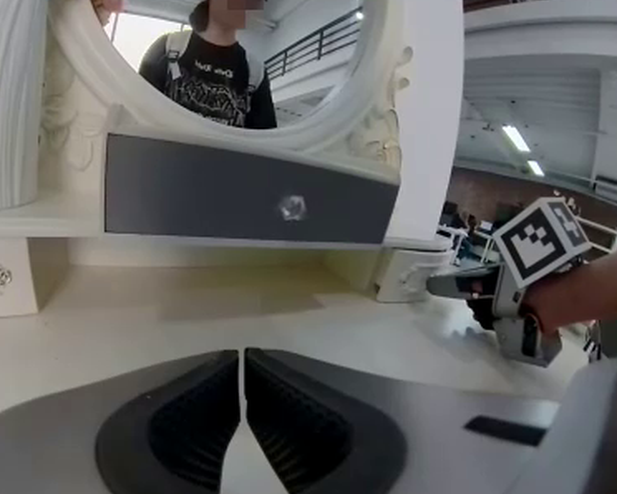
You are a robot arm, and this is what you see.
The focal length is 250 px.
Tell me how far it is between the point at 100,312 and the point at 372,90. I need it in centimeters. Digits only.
46.4

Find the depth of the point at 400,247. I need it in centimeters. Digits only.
34.2

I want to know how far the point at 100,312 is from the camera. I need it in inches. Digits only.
6.5

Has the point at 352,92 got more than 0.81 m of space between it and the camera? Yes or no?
no

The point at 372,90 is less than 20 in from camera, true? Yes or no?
yes

